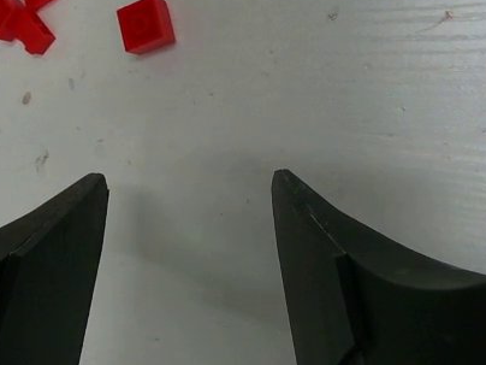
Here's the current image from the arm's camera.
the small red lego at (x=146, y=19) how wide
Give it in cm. 1.9 centimeters wide.
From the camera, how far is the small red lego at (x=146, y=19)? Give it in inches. The depth is 6.7 inches.
